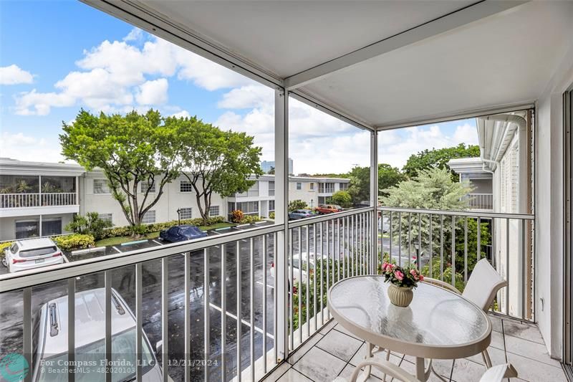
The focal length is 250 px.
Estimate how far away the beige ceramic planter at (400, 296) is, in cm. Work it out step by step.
Edge pixels: (387, 294), (413, 294)
Real size: about 17.1 cm
Apparent size = 413 - 387 = 26 px
Distance from the camera = focal length * real size / apparent size = 250 * 17.1 / 26 = 164.4 cm
